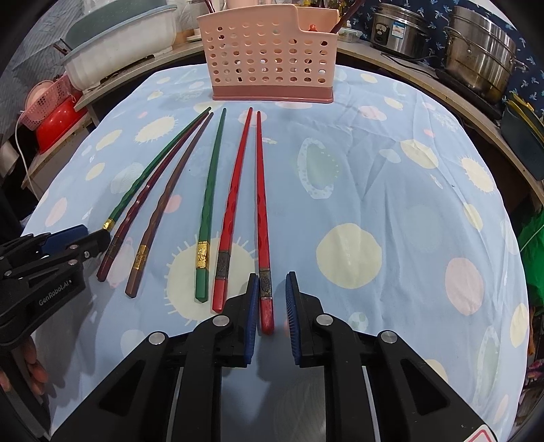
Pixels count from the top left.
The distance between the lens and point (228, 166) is 182 mm.
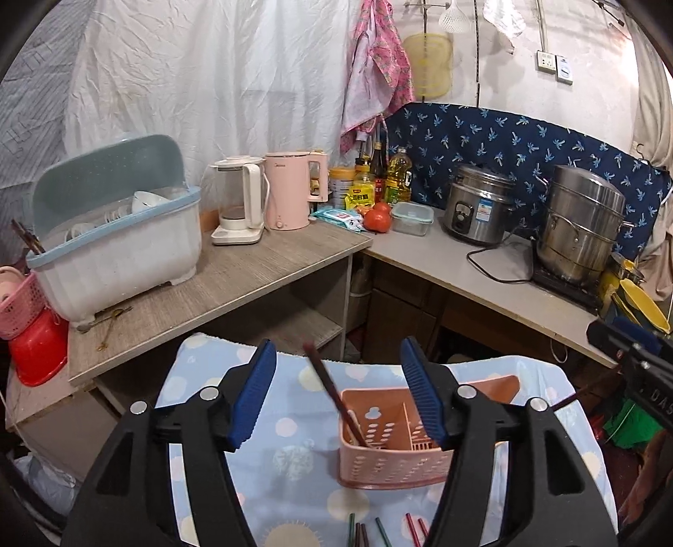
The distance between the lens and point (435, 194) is 1162 mm.
